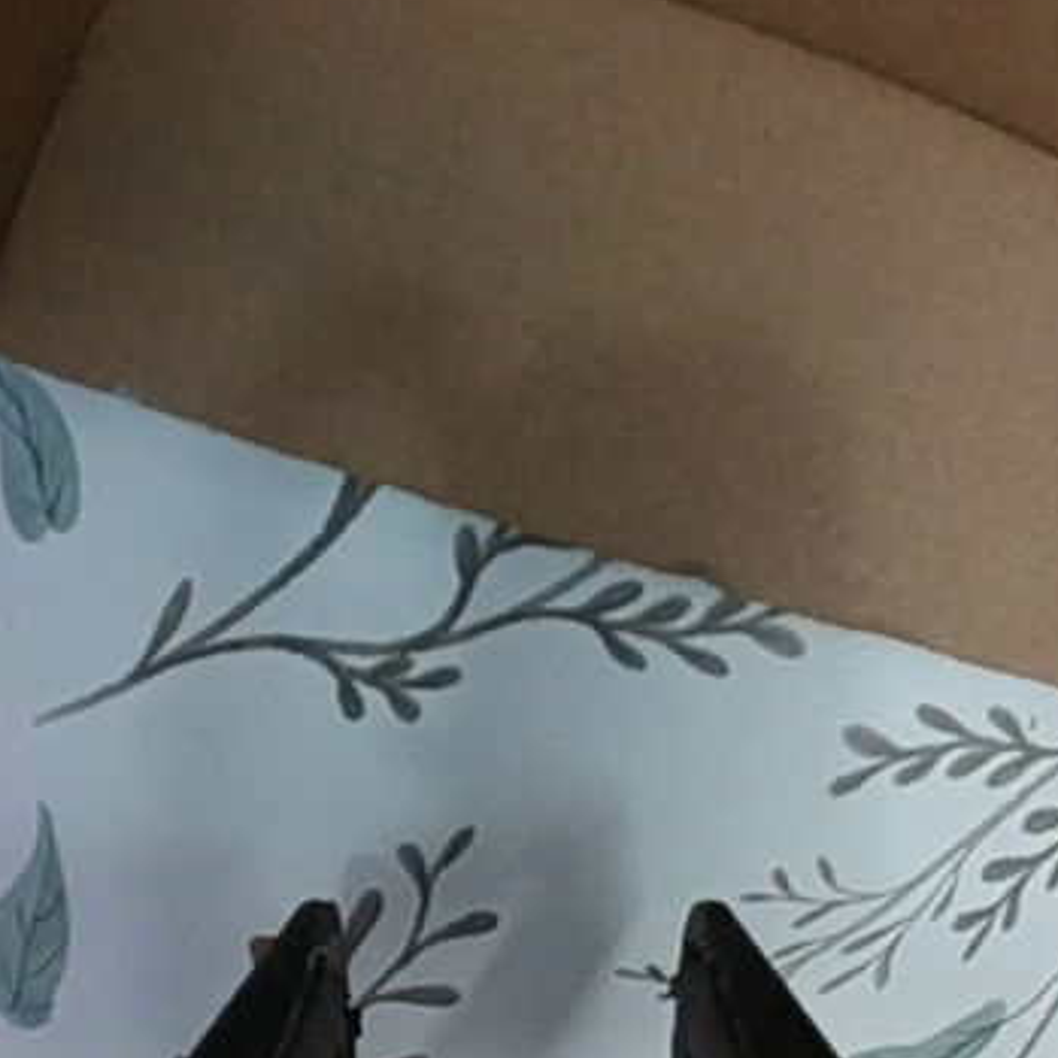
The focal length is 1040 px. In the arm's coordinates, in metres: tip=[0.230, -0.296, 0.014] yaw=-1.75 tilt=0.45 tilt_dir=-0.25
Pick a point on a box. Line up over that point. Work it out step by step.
Box: at (868, 165)
Going straight down, the gripper lands at: (512, 898)
Error right in the picture ~ 0.038 m
Error up in the picture ~ 0.081 m
Picture right, in the arm's axes = (cos(yaw), sin(yaw)) = (cos(-1.75), sin(-1.75)) = (-0.178, -0.984)
Picture up, in the arm's axes = (-sin(yaw), cos(yaw)) = (0.984, -0.178)
Move = error right * picture right + error up * picture up = 0.038 * (-0.178, -0.984) + 0.081 * (0.984, -0.178) = (0.073, -0.052) m
Goal = tip + move = (0.230, -0.296) + (0.073, -0.052) = (0.303, -0.348) m
Distance to move = sqrt(0.073**2 + (-0.052)**2) = 0.090 m
Lined up to begin with (within 0.02 m)? 0.090 >= 0.02, so no
